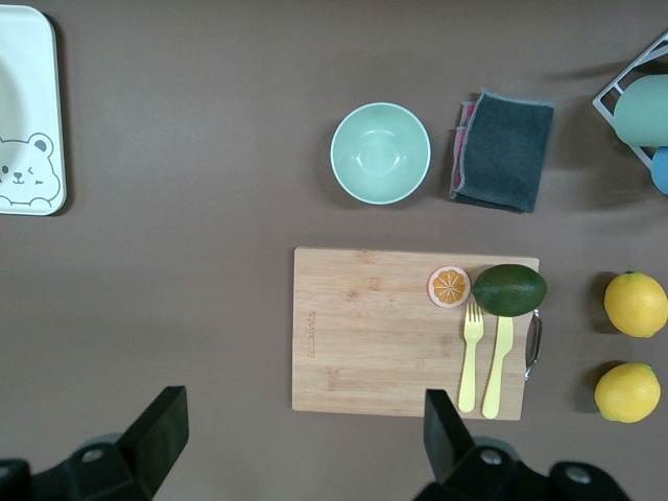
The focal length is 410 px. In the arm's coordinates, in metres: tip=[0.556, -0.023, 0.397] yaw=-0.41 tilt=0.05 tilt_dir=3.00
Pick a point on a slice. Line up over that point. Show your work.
Slice: at (449, 286)
Going straight down, the gripper lands at: (338, 259)
Error right in the image: about 0.148 m
Error up in the image: about -0.038 m
Image right, in the arm's axes = (cos(yaw), sin(yaw)) = (cos(-0.41), sin(-0.41)) = (0.917, -0.399)
Image up, in the arm's axes = (-sin(yaw), cos(yaw)) = (0.399, 0.917)
Move = error right * image right + error up * image up = 0.148 * (0.917, -0.399) + (-0.038) * (0.399, 0.917) = (0.121, -0.094) m
Target = tip + move = (0.556, -0.023) + (0.121, -0.094) = (0.677, -0.117) m
Distance to move = sqrt(0.121^2 + (-0.094)^2) = 0.153 m
Already lined up (within 0.02 m)? 0.153 >= 0.02, so no
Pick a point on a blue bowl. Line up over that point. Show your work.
Blue bowl: at (381, 150)
Going straight down, the gripper lands at: (338, 259)
Error right in the image: about 0.058 m
Error up in the image: about 0.142 m
Image right, in the arm's axes = (cos(yaw), sin(yaw)) = (cos(-0.41), sin(-0.41)) = (0.917, -0.399)
Image up, in the arm's axes = (-sin(yaw), cos(yaw)) = (0.399, 0.917)
Move = error right * image right + error up * image up = 0.058 * (0.917, -0.399) + 0.142 * (0.399, 0.917) = (0.110, 0.107) m
Target = tip + move = (0.556, -0.023) + (0.110, 0.107) = (0.666, 0.084) m
Distance to move = sqrt(0.110^2 + 0.107^2) = 0.153 m
Already lined up (within 0.02 m)? 0.153 >= 0.02, so no
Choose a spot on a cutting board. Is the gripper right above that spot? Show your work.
Cutting board: at (374, 343)
Going straight down, the gripper lands at: (338, 259)
Error right in the image: about 0.047 m
Error up in the image: about -0.119 m
Image right, in the arm's axes = (cos(yaw), sin(yaw)) = (cos(-0.41), sin(-0.41)) = (0.917, -0.399)
Image up, in the arm's axes = (-sin(yaw), cos(yaw)) = (0.399, 0.917)
Move = error right * image right + error up * image up = 0.047 * (0.917, -0.399) + (-0.119) * (0.399, 0.917) = (-0.004, -0.128) m
Target = tip + move = (0.556, -0.023) + (-0.004, -0.128) = (0.552, -0.151) m
Distance to move = sqrt((-0.004)^2 + (-0.128)^2) = 0.128 m
Lined up (within 0.02 m)? 0.128 >= 0.02, so no
